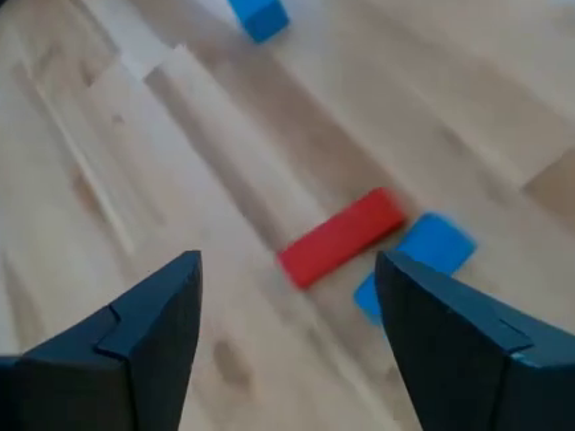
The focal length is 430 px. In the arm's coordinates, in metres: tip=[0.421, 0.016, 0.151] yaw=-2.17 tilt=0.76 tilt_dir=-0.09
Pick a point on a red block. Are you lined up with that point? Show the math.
Red block: at (370, 218)
Spot straight below the gripper: (386, 296)
Error right in the picture ≈ -0.003 m
Error up in the picture ≈ 0.043 m
Picture right, in the arm's axes = (cos(yaw), sin(yaw)) = (cos(-2.17), sin(-2.17)) = (-0.564, -0.826)
Picture up, in the arm's axes = (-sin(yaw), cos(yaw)) = (0.826, -0.564)
Move = error right * picture right + error up * picture up = -0.003 * (-0.564, -0.826) + 0.043 * (0.826, -0.564) = (0.037, -0.022) m
Target = tip + move = (0.421, 0.016) + (0.037, -0.022) = (0.458, -0.006) m
Distance to move = sqrt(0.037^2 + (-0.022)^2) = 0.043 m
Lined up (within 0.02 m)? 0.043 >= 0.02, so no
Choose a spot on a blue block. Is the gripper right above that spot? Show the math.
Blue block: at (255, 1)
Spot straight below the gripper: (386, 296)
Error right in the picture ≈ -0.064 m
Error up in the picture ≈ 0.196 m
Picture right, in the arm's axes = (cos(yaw), sin(yaw)) = (cos(-2.17), sin(-2.17)) = (-0.564, -0.826)
Picture up, in the arm's axes = (-sin(yaw), cos(yaw)) = (0.826, -0.564)
Move = error right * picture right + error up * picture up = -0.064 * (-0.564, -0.826) + 0.196 * (0.826, -0.564) = (0.198, -0.058) m
Target = tip + move = (0.421, 0.016) + (0.198, -0.058) = (0.619, -0.042) m
Distance to move = sqrt(0.198^2 + (-0.058)^2) = 0.206 m
Lined up (within 0.02 m)? 0.206 >= 0.02, so no
